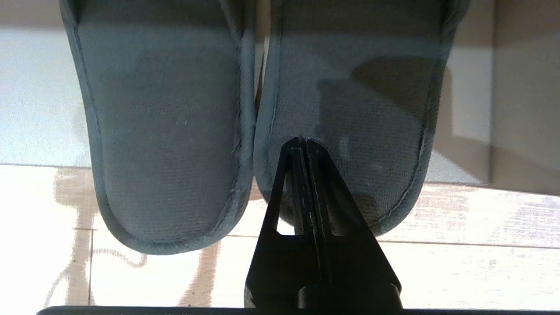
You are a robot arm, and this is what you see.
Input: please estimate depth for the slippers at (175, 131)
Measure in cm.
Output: 12.3
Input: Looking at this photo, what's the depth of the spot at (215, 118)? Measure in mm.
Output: 126
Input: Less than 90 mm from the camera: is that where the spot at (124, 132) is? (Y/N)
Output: N
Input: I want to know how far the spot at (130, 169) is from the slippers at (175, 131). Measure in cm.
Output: 2.6
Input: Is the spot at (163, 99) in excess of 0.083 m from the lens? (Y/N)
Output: Y
